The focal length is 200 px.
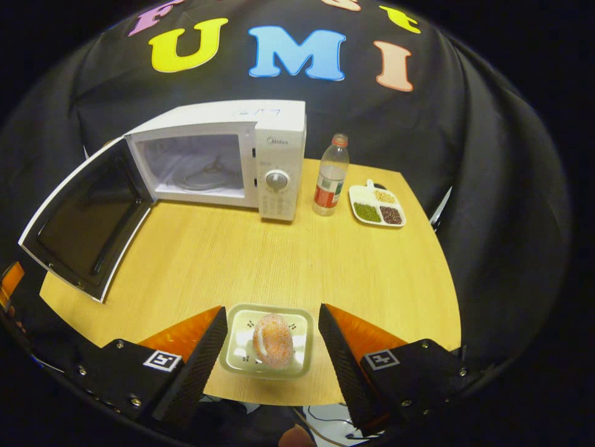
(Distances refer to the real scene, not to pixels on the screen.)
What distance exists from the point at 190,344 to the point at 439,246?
22.09 inches

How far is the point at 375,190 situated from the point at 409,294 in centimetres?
33.5

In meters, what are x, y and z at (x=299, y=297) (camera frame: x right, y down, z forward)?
(0.006, 0.150, 0.333)

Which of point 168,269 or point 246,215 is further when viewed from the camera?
point 246,215

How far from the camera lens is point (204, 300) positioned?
11.94 inches

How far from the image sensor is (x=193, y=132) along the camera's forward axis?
30.4 cm

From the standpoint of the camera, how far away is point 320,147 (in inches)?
26.58

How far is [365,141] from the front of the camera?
64.4cm

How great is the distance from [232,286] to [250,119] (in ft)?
1.133

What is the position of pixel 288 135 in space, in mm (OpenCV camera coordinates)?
(-11, -160, 288)

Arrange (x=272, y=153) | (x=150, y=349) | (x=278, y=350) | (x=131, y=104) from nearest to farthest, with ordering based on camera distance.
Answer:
(x=150, y=349) < (x=278, y=350) < (x=272, y=153) < (x=131, y=104)

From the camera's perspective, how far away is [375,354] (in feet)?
0.229

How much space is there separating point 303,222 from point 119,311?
478 millimetres

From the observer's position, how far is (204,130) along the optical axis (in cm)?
30.3

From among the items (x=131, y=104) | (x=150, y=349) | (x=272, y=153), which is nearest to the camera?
(x=150, y=349)

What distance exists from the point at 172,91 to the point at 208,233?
0.605 metres

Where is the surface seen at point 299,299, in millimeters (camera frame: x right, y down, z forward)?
(7, 153, 331)

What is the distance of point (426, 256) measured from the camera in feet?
1.330

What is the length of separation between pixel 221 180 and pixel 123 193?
26.4 cm

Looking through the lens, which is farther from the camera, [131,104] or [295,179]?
[131,104]

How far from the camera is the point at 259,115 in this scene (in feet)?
1.046

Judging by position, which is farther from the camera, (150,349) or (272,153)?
(272,153)

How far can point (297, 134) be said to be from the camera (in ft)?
0.939
